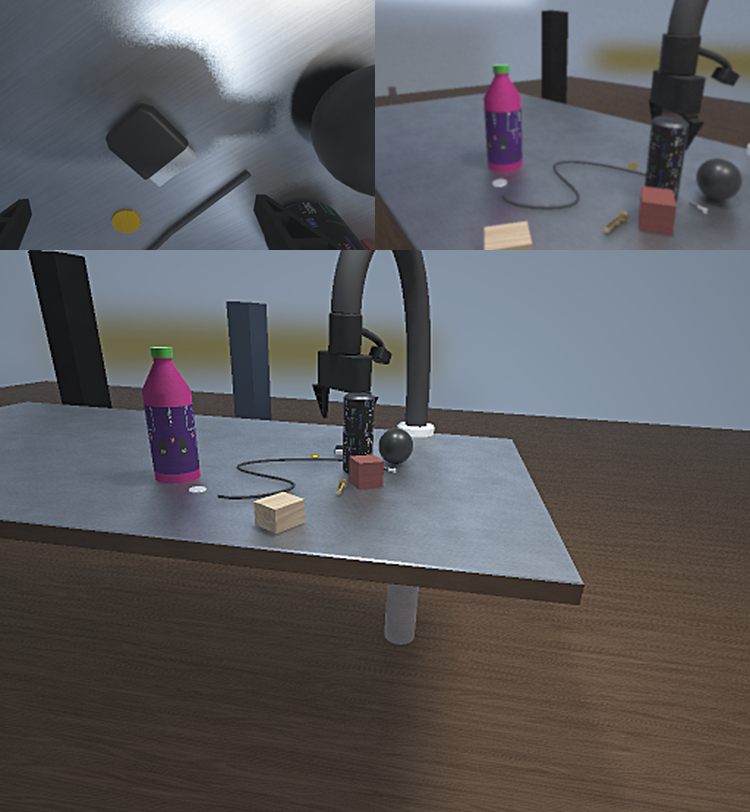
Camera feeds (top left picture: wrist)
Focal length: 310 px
(1) to point at the plug seen at (150, 144) how must the gripper move in left right and up down
(in inches)
Solution: 0.2 inches right, then 0.2 inches up
(2) Forward gap along the tool axis between gripper tips and the plug seen at (150, 144)?
a) 3.2 inches b) 1.9 inches c) 1.1 inches
Solution: b) 1.9 inches
